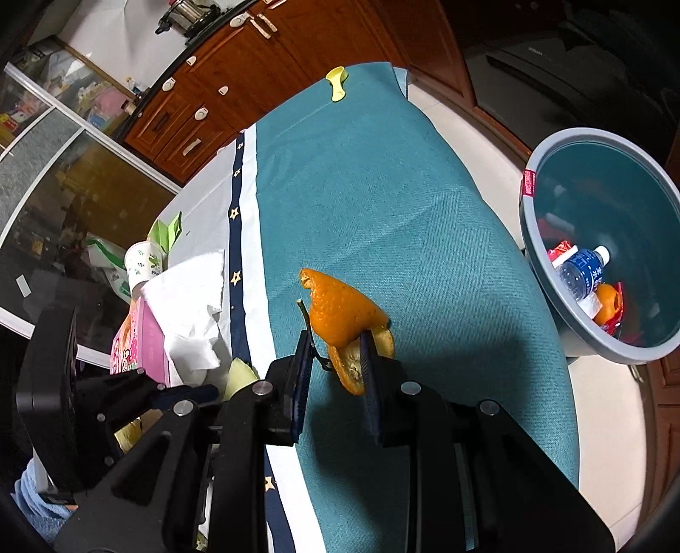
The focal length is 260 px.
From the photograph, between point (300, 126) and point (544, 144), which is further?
point (300, 126)

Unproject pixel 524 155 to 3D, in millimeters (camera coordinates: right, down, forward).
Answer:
(504, -319, 513)

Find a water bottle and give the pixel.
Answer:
[580, 267]

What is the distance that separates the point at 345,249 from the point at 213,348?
15.1cm

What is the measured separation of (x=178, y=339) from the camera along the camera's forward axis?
0.207m

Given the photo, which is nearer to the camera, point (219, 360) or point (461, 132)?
point (219, 360)

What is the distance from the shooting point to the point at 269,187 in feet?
0.881

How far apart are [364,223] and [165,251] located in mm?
362

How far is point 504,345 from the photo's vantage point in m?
0.107

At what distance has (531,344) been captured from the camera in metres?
0.099

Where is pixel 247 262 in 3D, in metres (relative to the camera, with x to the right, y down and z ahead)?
(-0.084, -0.011, 0.237)

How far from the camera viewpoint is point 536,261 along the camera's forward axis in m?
0.154

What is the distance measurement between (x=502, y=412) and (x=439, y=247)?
0.104 metres

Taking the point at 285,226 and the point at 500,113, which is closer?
the point at 285,226

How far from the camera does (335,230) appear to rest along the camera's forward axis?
193mm

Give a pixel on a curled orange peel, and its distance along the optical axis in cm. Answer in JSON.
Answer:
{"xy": [340, 310], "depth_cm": 10.8}

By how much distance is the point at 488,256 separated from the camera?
127 mm

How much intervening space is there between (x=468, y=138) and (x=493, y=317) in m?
0.874

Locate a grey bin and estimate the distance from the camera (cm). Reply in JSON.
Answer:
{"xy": [527, 221], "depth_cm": 16.2}

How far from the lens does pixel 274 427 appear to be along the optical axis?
0.065m
